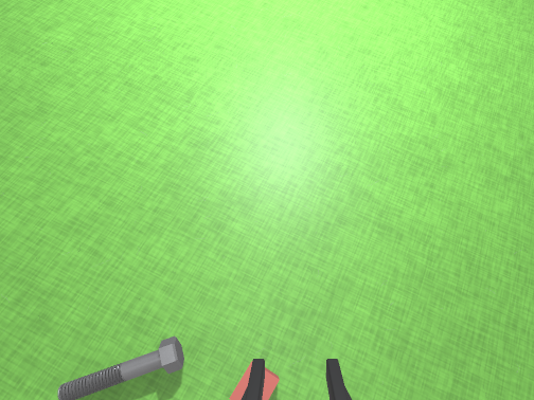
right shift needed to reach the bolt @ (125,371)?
No.
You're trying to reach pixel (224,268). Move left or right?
left
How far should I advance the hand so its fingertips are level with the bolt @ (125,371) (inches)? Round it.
4
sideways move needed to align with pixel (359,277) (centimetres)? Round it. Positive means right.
7
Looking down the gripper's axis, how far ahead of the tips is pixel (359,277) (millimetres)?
167
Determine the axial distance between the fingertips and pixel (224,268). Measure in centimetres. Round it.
16
